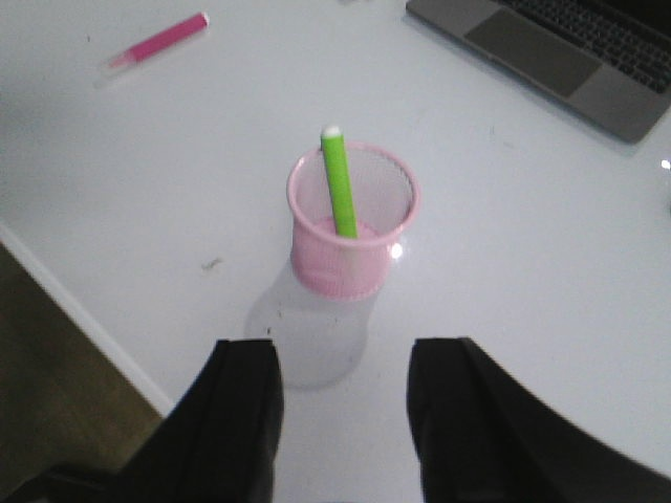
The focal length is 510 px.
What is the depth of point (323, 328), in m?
0.398
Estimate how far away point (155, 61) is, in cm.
53.5
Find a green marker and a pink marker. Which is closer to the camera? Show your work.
Green marker: pixel (331, 135), depth: about 34.4 cm
Pink marker: pixel (175, 34), depth: about 54.5 cm
Depths: 34.4 < 54.5
Closer to the camera: green marker
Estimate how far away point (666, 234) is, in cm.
47.3
